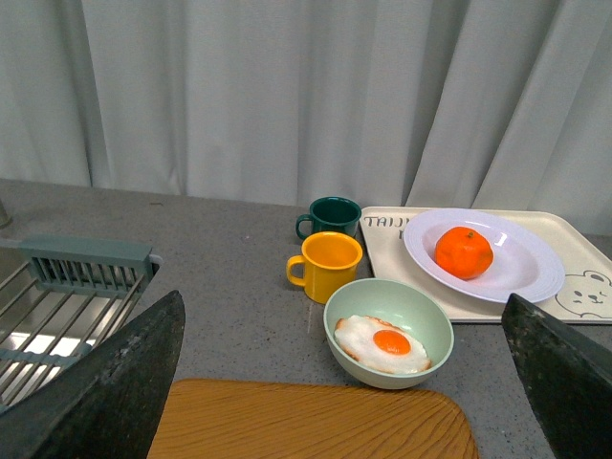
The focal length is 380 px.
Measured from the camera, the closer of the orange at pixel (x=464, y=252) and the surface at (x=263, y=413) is the surface at (x=263, y=413).
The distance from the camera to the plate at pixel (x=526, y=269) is 22.6 in.
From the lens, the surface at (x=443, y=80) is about 22.9 in away.
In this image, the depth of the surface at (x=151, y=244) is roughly 23.2 in.
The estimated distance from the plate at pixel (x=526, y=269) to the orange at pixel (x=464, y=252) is 5.2 in.
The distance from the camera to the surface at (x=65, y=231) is 24.0 in.
